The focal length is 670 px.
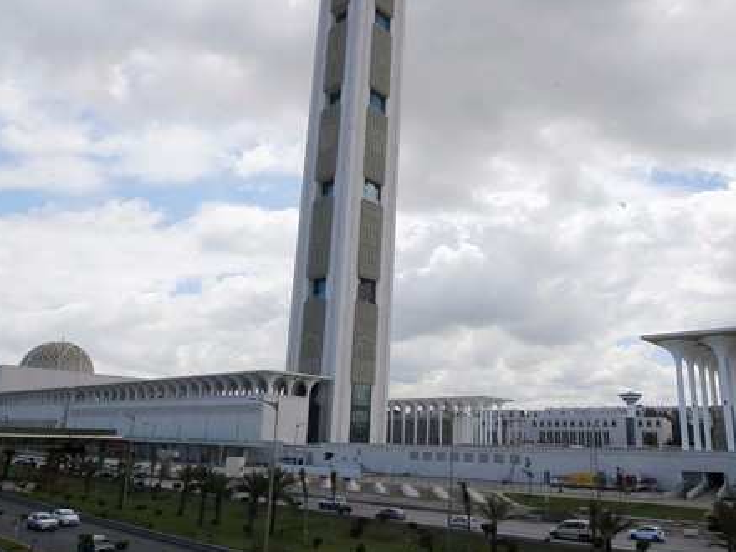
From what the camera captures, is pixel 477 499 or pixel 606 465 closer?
pixel 477 499

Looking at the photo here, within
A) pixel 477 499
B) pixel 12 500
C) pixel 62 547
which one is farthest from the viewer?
pixel 12 500

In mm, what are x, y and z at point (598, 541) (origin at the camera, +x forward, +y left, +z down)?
(33218, -11808, 13630)

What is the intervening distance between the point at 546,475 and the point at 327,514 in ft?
104

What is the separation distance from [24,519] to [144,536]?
12.4m

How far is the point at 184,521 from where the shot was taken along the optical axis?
56303mm

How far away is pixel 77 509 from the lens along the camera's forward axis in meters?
63.0

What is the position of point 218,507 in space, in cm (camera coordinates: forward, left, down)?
(5352, 1129, 1803)

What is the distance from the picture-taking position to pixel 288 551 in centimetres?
4310

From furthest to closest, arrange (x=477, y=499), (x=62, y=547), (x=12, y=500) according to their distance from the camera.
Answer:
(x=12, y=500) > (x=477, y=499) > (x=62, y=547)

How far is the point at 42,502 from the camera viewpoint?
6688cm

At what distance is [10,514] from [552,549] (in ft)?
149

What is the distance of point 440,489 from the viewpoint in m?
70.6

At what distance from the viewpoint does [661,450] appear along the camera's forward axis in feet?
230

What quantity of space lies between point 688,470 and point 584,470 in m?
12.3

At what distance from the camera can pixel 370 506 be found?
65.3m

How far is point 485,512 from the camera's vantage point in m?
40.4

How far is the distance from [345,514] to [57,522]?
21.7 meters

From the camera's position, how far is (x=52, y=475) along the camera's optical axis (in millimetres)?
84117

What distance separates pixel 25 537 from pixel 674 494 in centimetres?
5688

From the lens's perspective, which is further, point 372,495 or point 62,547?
point 372,495

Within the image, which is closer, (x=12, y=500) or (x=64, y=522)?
(x=64, y=522)

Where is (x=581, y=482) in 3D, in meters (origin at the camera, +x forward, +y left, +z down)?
(73.59, -24.24, 23.55)
